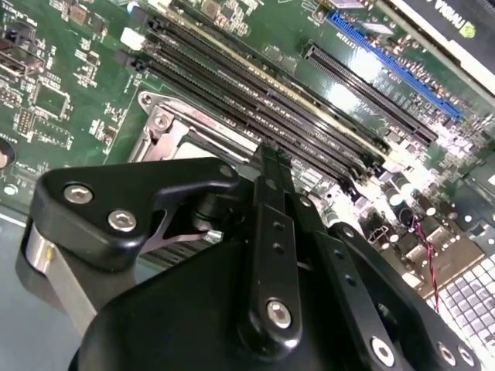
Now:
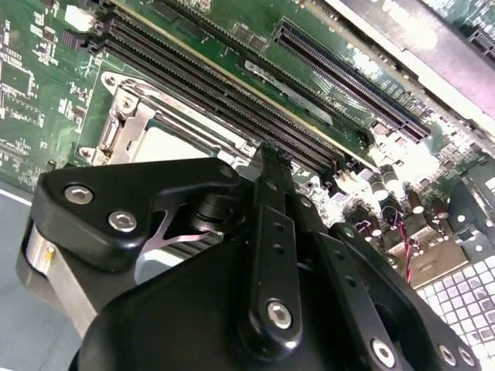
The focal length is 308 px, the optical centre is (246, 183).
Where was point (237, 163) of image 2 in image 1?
hidden
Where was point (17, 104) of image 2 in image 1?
[47, 127]
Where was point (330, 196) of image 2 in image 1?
[354, 202]
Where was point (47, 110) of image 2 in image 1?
[77, 132]
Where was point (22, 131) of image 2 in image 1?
[46, 154]
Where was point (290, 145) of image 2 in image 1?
[314, 155]
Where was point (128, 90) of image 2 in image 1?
[164, 108]
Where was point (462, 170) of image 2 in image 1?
[464, 173]
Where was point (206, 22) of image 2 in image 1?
[243, 44]
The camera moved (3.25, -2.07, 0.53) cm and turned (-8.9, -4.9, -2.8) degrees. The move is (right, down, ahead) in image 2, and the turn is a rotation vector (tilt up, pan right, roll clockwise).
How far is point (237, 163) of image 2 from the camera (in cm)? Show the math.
Same point in image 1: hidden, so can't triangulate
Depth by eye ~ 17.7 cm
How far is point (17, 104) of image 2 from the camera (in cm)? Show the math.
Same point in image 1: (47, 127)
Lens distortion: small
With the camera's turn undone = (47, 127) rotated by (8.9, 4.9, 2.8) degrees = (79, 71)
Parallax in x = 79 - 17 = 62 px
Pixels from centre = 79 - 246 = -167 px
Depth = (focal length * move right - pixels from centre * move ahead) / parallax = (308 * 3.25 - (-167) * 0.53) / 62 = (1001 - (-88.51)) / 62 = 1089.51 / 62 = 17.6 cm
